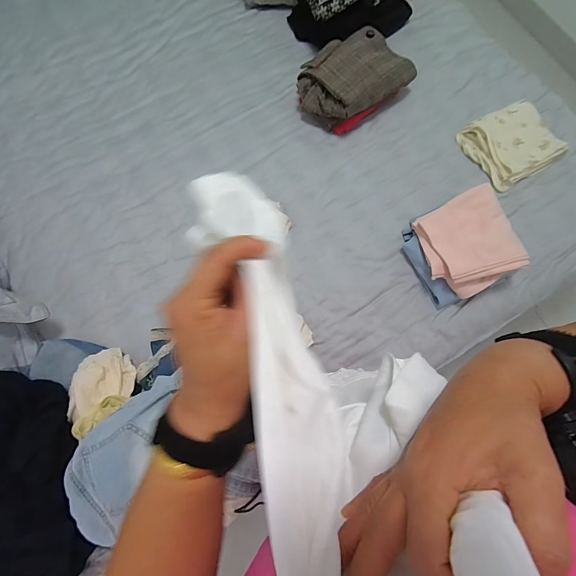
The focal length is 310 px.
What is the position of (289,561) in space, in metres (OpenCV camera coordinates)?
(0.001, 0.132, 0.152)

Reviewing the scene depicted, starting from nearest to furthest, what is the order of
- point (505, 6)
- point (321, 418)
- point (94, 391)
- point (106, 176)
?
1. point (321, 418)
2. point (94, 391)
3. point (106, 176)
4. point (505, 6)

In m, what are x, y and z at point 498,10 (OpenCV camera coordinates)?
(1.090, -1.437, 1.628)

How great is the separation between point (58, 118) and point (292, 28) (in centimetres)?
75.7

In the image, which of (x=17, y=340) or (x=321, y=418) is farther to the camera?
(x=17, y=340)

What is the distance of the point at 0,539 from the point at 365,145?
1.127 m

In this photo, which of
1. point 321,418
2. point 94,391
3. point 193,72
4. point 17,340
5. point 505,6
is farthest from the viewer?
point 505,6

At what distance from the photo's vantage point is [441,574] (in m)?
0.138

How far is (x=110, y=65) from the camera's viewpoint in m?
0.940

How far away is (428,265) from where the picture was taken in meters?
0.731

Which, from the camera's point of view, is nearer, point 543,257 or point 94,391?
point 94,391

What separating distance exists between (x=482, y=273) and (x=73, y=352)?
36.51 inches

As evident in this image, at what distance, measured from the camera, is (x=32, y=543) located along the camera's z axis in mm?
534

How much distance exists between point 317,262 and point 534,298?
541 mm

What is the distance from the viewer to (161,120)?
90.2cm

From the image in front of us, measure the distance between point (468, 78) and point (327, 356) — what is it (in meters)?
0.920

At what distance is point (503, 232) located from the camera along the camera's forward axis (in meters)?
0.688

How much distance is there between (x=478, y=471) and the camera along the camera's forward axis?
0.158m

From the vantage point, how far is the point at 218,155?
86.2 cm

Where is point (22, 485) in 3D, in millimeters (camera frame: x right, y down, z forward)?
(-454, 337, 537)

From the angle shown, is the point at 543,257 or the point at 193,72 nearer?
the point at 543,257

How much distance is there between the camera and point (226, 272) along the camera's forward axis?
20.3cm

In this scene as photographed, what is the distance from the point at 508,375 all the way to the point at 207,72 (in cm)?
109.3
